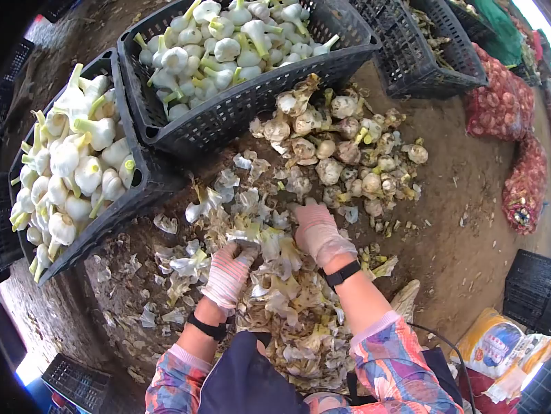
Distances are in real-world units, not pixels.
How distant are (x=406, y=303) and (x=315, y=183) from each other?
0.469 meters

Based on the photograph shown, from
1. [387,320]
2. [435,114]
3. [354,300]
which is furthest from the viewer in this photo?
[435,114]

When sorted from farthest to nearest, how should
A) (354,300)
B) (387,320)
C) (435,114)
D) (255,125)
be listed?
(435,114) → (255,125) → (354,300) → (387,320)

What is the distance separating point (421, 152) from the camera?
46.6 centimetres

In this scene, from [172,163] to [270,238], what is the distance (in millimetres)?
260

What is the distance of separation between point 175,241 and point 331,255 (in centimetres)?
37.9

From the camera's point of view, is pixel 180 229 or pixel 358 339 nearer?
pixel 358 339

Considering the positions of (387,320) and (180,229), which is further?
(180,229)

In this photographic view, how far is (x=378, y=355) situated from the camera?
0.751 ft

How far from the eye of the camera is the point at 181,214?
50.4cm

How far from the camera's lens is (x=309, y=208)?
1.436ft

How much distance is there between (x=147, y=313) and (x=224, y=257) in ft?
1.197

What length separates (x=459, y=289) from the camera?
1.903 feet

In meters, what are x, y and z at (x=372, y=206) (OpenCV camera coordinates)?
(0.244, -0.002, 0.493)

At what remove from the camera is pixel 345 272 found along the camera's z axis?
0.353m

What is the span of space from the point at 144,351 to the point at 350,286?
2.183 ft

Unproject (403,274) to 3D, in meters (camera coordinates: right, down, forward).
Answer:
(0.416, 0.222, 0.578)

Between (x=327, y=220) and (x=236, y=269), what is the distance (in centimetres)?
21.3

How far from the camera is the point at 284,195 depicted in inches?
20.09

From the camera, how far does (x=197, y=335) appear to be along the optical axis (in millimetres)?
292

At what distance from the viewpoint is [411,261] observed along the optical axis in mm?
579

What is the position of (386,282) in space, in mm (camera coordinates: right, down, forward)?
(337, 233, 553)

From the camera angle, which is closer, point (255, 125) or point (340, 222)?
point (255, 125)
